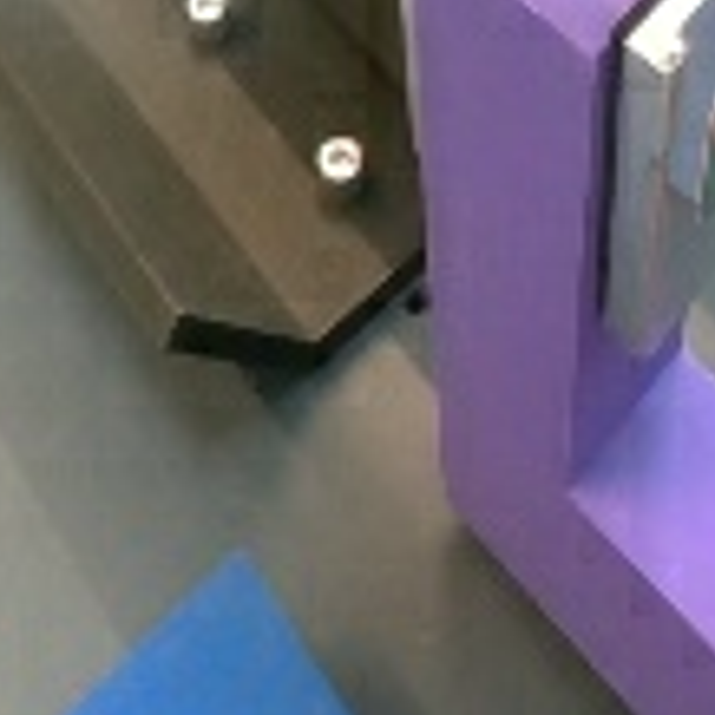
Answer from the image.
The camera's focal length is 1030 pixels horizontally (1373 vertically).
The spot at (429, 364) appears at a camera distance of 220 millimeters.
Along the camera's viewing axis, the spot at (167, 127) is 244 millimeters out.
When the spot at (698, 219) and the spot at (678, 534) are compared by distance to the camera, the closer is the spot at (698, 219).
